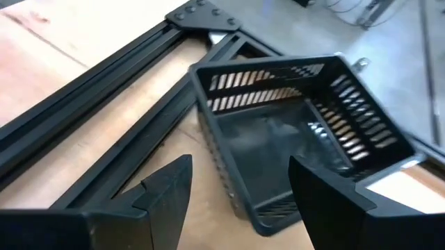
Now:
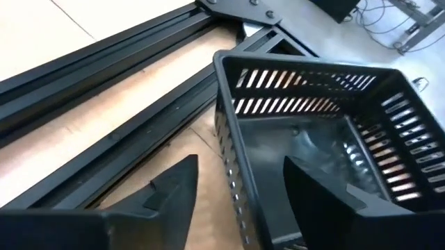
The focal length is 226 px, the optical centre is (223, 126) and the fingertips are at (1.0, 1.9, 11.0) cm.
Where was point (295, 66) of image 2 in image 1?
[255, 66]
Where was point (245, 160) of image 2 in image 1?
[226, 150]
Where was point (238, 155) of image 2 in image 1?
[219, 146]
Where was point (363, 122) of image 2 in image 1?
[321, 101]
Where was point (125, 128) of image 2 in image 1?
[127, 136]
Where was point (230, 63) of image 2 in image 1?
[202, 73]
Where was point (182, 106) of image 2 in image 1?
[170, 112]
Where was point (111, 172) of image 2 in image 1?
[122, 173]
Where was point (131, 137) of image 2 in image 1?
[133, 143]
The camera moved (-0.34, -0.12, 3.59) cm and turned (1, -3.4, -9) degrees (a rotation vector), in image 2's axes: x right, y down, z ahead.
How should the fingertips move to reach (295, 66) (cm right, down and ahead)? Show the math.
Match in image 1: (255, 66)
Lens distortion: small
Without the rotation = (255, 66) rotated by (-1, 3.4, 9) degrees = (277, 76)
Shift in x = 277 - 295 = -18 px
Pixels from centre = 277 - 223 = 54 px
Depth = (focal length * move right - pixels from centre * move ahead) / shift = (226 * (-0.34) - 54 * 3.59) / (-18) = (-76.84 - 193.86) / (-18) = -270.7 / (-18) = 15.0 cm
Right of the camera = (x - centre x) * depth / focal length = (295 - 223) * 15.0 / 226 = 4.8 cm
Down from the camera = (y - centre y) * depth / focal length = (66 - 126) * 15.0 / 226 = -4.0 cm
From the fingertips = (right, down, depth) - fingertips = (4.8, -4.0, 15.0) - (1.0, 1.9, 11.0) = (3.8, -5.9, 4.0) cm
Would closing now pinch that exact spot? no
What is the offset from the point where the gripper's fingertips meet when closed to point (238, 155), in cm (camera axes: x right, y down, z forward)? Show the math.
Match in image 1: (219, 146)
Lens distortion: small
Without the rotation = (219, 146) rotated by (-1, 3.4, 9) degrees = (229, 150)
Shift in x = 229 - 238 = -9 px, too small to triangulate
Estimated depth ≈ 9.8 cm
Right of the camera = (x - centre x) * depth / focal length = (238 - 223) * 9.8 / 226 = 0.7 cm
Down from the camera = (y - centre y) * depth / focal length = (155 - 126) * 9.8 / 226 = 1.3 cm
From the fingertips = (right, down, depth) - fingertips = (0.7, 1.3, 9.8) - (1.0, 1.9, 11.0) = (-0.3, -0.6, -1.2) cm
Would closing now pinch that exact spot? maybe
